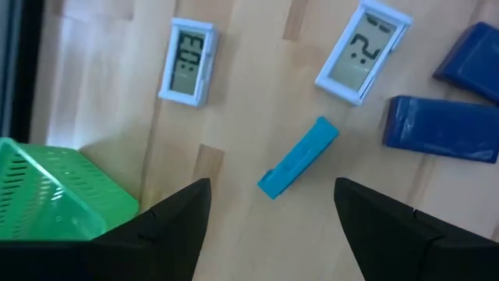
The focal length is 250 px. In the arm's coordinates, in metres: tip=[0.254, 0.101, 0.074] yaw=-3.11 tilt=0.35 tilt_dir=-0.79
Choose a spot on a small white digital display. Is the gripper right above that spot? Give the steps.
Small white digital display: pixel (373, 31)
Spot straight below the gripper: (288, 164)
Error right in the picture ≈ 0.051 m
Error up in the picture ≈ 0.084 m
Picture right, in the arm's axes = (cos(yaw), sin(yaw)) = (cos(-3.11), sin(-3.11)) = (-1.000, -0.032)
Picture up, in the arm's axes = (-sin(yaw), cos(yaw)) = (0.032, -1.000)
Move = error right * picture right + error up * picture up = 0.051 * (-1.000, -0.032) + 0.084 * (0.032, -1.000) = (-0.048, -0.086) m
Target = tip + move = (0.254, 0.101) + (-0.048, -0.086) = (0.206, 0.015) m
Distance to move = sqrt((-0.048)^2 + (-0.086)^2) = 0.098 m
Lined up (within 0.02 m)? 0.098 >= 0.02, so no
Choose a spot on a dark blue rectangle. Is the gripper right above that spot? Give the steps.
Dark blue rectangle: pixel (439, 127)
Spot straight below the gripper: (288, 164)
Error right in the picture ≈ 0.091 m
Error up in the picture ≈ 0.023 m
Picture right, in the arm's axes = (cos(yaw), sin(yaw)) = (cos(-3.11), sin(-3.11)) = (-1.000, -0.032)
Picture up, in the arm's axes = (-sin(yaw), cos(yaw)) = (0.032, -1.000)
Move = error right * picture right + error up * picture up = 0.091 * (-1.000, -0.032) + 0.023 * (0.032, -1.000) = (-0.090, -0.026) m
Target = tip + move = (0.254, 0.101) + (-0.090, -0.026) = (0.164, 0.075) m
Distance to move = sqrt((-0.090)^2 + (-0.026)^2) = 0.094 m
Lined up (within 0.02 m)? 0.094 >= 0.02, so no
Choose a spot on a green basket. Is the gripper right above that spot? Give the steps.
Green basket: pixel (65, 203)
Spot straight below the gripper: (288, 164)
Error right in the picture ≈ -0.227 m
Error up in the picture ≈ -0.055 m
Picture right, in the arm's axes = (cos(yaw), sin(yaw)) = (cos(-3.11), sin(-3.11)) = (-1.000, -0.032)
Picture up, in the arm's axes = (-sin(yaw), cos(yaw)) = (0.032, -1.000)
Move = error right * picture right + error up * picture up = -0.227 * (-1.000, -0.032) + (-0.055) * (0.032, -1.000) = (0.225, 0.062) m
Target = tip + move = (0.254, 0.101) + (0.225, 0.062) = (0.479, 0.163) m
Distance to move = sqrt(0.225^2 + 0.062^2) = 0.233 m
Lined up (within 0.02 m)? 0.233 >= 0.02, so no
